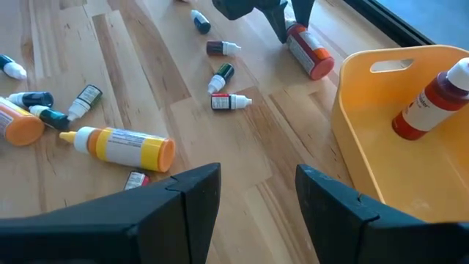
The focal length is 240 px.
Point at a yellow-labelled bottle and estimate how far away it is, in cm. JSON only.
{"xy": [127, 147], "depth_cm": 22.9}
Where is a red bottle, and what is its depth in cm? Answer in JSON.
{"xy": [443, 97], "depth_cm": 21.9}
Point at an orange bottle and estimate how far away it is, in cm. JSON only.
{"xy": [22, 127], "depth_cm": 24.6}
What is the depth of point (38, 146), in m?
0.26
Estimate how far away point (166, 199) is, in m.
0.06
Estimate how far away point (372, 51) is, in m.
0.23
